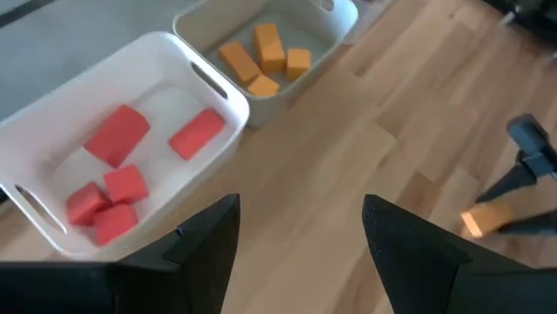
how much further forward from the jaw tips to the red cube @ <88, 201>
I need it in metres. -> 0.14 metres
how much further forward from the jaw tips to the red block @ <123, 130>
I need it in metres. -> 0.20 metres
What lateral correction lines the TCP up with the red block @ <123, 130> in metres? -> Left: 0.18 metres
Does the end effector have to travel left to line up with the red cube @ <88, 201>? True or false? -> True
